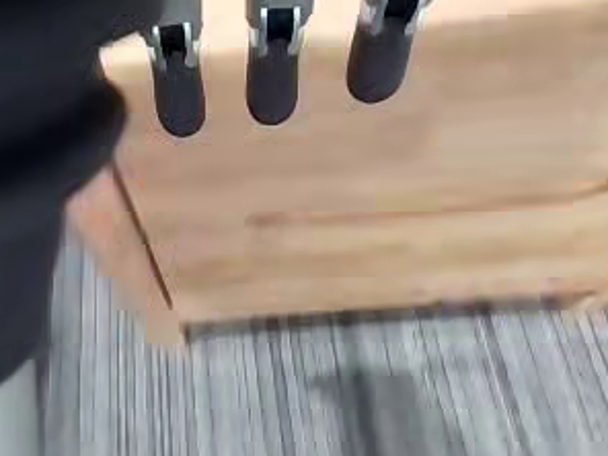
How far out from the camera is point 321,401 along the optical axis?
0.817 m

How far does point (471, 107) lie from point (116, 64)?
210mm

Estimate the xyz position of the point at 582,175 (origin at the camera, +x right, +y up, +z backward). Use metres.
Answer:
(0.187, 0.037, -0.512)

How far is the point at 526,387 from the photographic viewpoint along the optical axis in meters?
0.847

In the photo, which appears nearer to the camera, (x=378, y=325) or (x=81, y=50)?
(x=81, y=50)

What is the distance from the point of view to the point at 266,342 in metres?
0.845

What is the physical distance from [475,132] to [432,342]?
1.558 ft

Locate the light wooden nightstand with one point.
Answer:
(506, 77)

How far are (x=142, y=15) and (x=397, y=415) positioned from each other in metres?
0.791

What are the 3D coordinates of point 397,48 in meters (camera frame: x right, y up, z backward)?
(0.025, 0.049, -0.188)

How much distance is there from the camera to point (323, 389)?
2.703ft

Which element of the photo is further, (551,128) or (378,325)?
(378,325)

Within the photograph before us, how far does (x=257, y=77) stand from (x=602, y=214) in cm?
44.7

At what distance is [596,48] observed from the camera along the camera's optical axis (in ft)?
1.231

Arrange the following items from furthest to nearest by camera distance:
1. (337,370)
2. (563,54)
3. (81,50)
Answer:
(337,370), (563,54), (81,50)

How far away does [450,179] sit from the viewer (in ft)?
1.586

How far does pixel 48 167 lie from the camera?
69 mm

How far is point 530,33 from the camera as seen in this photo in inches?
13.87
